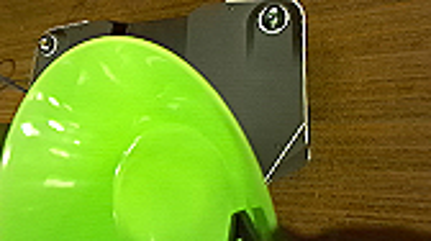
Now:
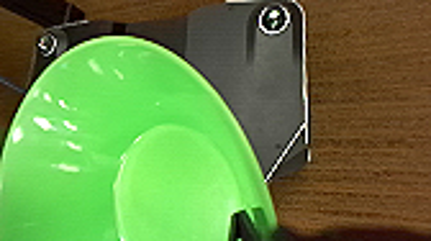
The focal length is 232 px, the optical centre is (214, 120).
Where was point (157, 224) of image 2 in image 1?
out of view
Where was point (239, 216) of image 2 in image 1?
on the gripper
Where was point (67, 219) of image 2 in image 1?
out of view
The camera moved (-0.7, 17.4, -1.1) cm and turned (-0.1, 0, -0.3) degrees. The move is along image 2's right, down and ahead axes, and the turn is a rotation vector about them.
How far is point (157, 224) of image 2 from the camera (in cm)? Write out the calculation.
Match in image 1: out of view, so can't triangulate
Depth ~ 16.5 cm
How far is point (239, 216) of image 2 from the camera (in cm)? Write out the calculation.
Match in image 1: it moves with the camera, so can't triangulate
Depth ~ 11.3 cm
